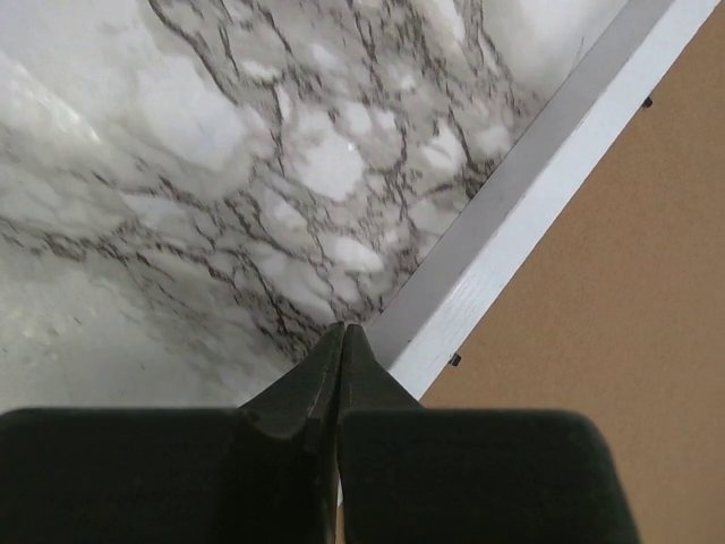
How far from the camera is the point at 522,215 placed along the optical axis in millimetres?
150

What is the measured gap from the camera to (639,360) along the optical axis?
0.223 metres

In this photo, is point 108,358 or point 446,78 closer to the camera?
point 108,358

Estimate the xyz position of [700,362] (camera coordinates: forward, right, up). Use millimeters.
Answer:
(241, 183, -46)

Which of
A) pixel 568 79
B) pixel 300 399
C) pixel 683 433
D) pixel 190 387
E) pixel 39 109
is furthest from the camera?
pixel 683 433

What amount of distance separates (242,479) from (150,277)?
107mm

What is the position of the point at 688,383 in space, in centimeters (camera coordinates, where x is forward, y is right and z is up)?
(24.1, 17.7, -5.8)

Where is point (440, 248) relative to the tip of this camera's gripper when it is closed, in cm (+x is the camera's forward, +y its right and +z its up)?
(1.8, 3.4, 3.0)

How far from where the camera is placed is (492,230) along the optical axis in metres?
0.149

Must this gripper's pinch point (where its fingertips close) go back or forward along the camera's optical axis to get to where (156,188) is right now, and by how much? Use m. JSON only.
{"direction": "back", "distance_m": 0.022}

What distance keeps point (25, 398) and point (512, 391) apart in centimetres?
17.7

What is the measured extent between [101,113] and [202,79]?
28mm

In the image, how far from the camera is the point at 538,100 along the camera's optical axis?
178 mm

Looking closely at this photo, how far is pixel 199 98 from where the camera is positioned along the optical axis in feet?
0.415

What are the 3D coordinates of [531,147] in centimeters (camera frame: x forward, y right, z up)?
(16.6, 6.2, 4.9)

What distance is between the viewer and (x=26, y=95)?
4.34 inches

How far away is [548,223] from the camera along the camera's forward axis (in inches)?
6.06

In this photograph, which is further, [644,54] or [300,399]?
[644,54]

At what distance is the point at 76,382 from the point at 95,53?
9.1 centimetres

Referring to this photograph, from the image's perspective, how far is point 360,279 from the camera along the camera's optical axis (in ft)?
0.527

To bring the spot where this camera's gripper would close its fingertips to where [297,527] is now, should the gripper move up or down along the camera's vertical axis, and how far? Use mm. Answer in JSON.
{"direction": "down", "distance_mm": 17}

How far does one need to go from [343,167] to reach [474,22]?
73mm

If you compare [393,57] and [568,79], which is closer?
[393,57]

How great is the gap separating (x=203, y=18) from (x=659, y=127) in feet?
0.637

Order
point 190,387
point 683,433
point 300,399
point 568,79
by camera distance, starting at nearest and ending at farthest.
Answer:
point 300,399
point 190,387
point 568,79
point 683,433

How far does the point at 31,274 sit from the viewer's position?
118 mm

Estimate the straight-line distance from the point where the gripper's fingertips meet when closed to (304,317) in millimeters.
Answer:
17
